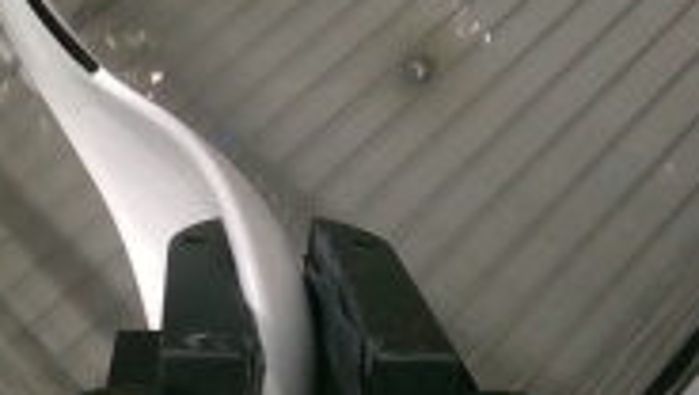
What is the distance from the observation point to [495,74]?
21.7 centimetres

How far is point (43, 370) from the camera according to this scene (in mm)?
169

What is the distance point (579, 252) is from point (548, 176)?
0.064ft

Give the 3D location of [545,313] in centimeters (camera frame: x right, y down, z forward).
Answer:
(4.1, 2.5, 18.9)

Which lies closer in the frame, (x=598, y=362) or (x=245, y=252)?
(x=245, y=252)

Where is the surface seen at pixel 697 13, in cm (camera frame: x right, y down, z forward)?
(8.7, -4.7, 23.3)

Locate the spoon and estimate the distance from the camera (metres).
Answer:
[127, 127], 0.103 metres

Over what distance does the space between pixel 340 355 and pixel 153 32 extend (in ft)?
0.50

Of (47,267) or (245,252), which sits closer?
(245,252)

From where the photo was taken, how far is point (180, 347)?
7.3 cm

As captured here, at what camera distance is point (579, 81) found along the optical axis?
0.22m

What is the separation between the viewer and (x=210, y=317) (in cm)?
7.8

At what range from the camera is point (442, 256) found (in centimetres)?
19.2

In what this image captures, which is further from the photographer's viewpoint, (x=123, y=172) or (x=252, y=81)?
(x=252, y=81)

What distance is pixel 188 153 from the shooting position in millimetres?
98

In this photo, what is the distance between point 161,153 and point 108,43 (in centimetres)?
12.2

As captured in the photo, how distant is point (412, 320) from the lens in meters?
0.08

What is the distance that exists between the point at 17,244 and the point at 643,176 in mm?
147
